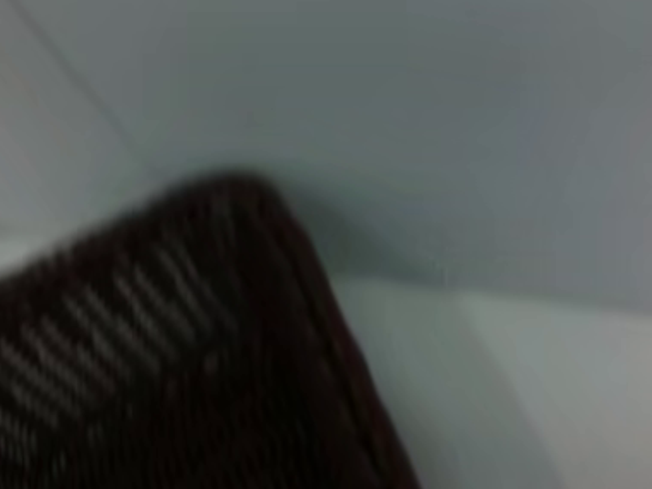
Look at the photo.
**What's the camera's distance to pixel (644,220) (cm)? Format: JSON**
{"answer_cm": 42.3}

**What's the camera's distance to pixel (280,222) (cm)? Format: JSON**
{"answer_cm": 46.9}

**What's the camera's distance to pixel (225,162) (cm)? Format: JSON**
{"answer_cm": 48.3}

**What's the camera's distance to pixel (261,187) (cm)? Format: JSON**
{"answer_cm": 47.9}

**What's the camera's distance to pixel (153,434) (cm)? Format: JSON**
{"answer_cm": 55.5}

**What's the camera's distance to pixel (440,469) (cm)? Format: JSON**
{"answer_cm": 49.7}

